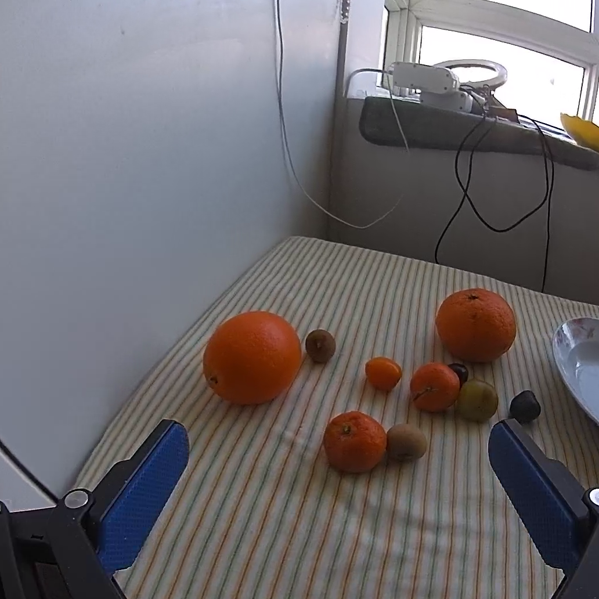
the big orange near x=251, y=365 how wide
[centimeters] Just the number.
7.4

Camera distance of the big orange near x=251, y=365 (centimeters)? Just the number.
22.9

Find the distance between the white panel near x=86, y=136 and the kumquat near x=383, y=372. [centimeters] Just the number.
26.6

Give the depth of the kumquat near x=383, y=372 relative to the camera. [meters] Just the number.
0.268

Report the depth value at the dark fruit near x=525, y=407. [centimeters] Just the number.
24.4

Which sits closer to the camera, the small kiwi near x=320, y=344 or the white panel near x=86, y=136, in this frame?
white panel

